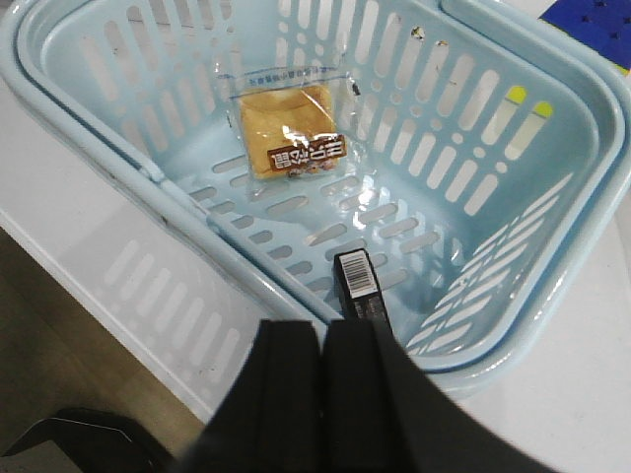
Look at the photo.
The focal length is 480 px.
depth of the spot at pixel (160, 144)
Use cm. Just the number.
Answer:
40.9
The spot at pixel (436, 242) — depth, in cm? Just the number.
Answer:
41.9
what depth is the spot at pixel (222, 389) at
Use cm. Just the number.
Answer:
36.3
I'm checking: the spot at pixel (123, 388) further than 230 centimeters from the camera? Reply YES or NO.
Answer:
NO
